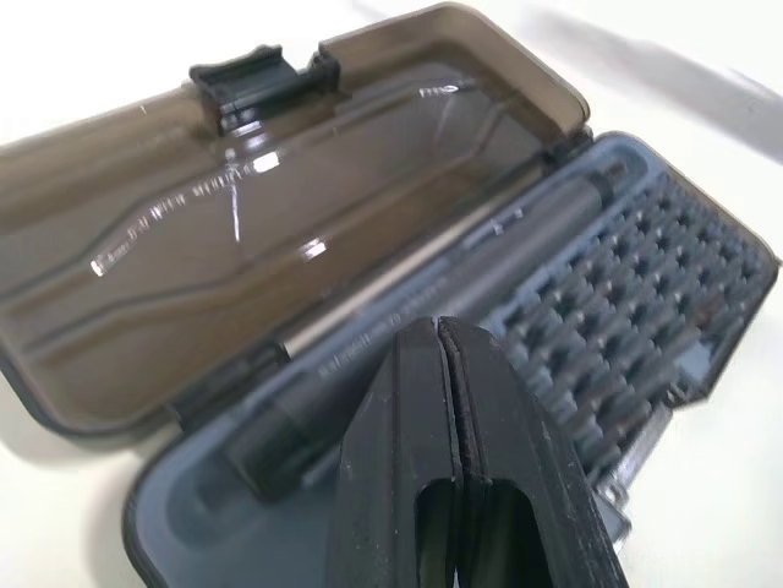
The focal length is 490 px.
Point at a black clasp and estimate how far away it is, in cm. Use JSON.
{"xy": [251, 88], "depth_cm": 15.9}
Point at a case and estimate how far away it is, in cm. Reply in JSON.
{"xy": [222, 245], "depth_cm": 14.3}
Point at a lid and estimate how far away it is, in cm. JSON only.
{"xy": [169, 235], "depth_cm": 14.1}
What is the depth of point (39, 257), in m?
0.129
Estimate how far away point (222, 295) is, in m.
0.133
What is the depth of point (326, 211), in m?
0.157
